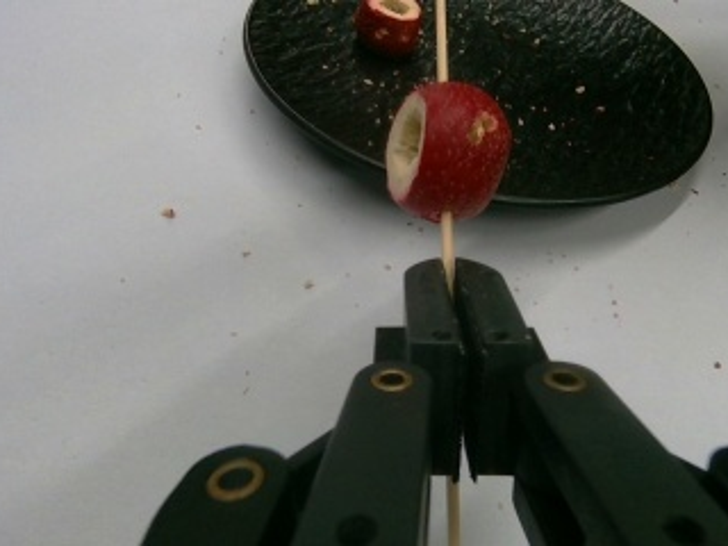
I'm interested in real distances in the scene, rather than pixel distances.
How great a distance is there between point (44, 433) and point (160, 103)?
13.8 cm

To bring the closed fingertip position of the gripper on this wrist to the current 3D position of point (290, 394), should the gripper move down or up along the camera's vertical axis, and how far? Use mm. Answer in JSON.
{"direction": "down", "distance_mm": 26}

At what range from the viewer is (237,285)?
159 mm

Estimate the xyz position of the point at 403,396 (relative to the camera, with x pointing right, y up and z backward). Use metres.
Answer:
(0.005, -0.017, -0.067)

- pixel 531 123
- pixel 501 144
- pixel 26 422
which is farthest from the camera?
pixel 531 123

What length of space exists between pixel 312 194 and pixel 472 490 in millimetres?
115

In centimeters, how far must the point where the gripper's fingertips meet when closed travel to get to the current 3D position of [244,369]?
6.2

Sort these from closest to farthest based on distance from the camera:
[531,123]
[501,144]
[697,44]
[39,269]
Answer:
[501,144] < [39,269] < [531,123] < [697,44]

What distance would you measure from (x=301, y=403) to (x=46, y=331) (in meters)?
0.076

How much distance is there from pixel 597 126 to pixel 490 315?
166mm

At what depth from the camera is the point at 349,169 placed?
19.5 centimetres

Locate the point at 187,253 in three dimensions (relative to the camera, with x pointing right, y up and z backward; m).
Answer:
(-0.057, 0.006, -0.165)

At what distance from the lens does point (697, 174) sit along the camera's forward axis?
211 mm

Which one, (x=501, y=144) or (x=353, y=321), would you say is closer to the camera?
(x=501, y=144)

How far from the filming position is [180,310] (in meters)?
0.152

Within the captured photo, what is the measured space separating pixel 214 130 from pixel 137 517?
14.2 cm

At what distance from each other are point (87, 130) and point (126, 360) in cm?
10.5

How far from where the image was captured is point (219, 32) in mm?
247

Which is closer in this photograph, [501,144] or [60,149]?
[501,144]

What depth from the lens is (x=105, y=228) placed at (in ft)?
0.555

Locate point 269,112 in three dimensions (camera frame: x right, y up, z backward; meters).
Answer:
(-0.040, 0.068, -0.213)

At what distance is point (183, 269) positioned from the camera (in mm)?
161

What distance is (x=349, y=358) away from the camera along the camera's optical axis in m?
0.146

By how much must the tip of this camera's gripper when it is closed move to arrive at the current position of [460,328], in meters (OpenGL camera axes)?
(0.000, -0.002, 0.025)

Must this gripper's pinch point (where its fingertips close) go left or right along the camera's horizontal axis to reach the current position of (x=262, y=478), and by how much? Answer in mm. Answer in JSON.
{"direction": "left", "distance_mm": 29}

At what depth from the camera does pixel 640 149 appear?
191 mm
